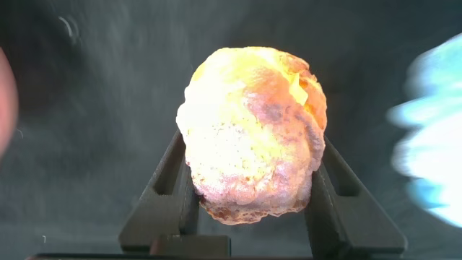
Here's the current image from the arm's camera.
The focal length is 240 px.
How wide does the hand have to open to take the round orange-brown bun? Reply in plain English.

5.0 cm wide.

